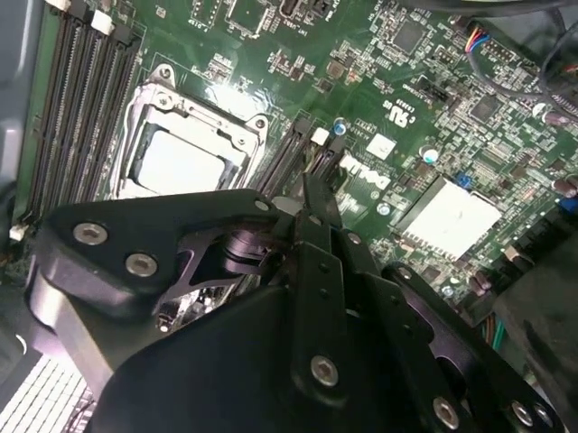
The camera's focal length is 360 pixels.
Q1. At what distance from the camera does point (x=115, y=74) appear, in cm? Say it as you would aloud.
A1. Nineteen centimetres.

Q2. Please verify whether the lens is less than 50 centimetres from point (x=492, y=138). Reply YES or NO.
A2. YES.

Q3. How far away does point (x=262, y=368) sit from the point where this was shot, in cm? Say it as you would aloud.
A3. Seven centimetres.

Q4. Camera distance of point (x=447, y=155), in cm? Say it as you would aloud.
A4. Twenty-one centimetres.

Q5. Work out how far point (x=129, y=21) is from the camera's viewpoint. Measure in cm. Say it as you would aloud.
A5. Seventeen centimetres.

